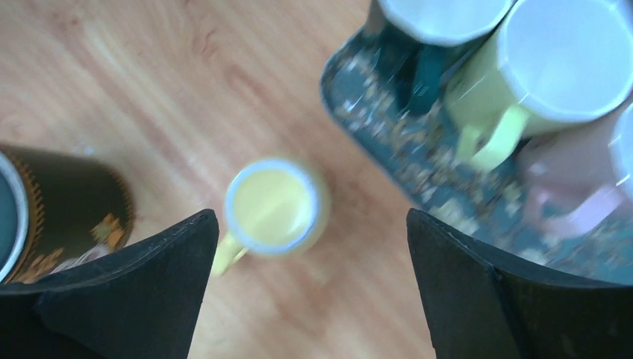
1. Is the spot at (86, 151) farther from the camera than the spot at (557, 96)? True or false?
True.
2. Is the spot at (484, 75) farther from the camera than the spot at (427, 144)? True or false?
False.
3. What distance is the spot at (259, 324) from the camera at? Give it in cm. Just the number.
28.5
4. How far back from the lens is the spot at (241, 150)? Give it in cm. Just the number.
29.6
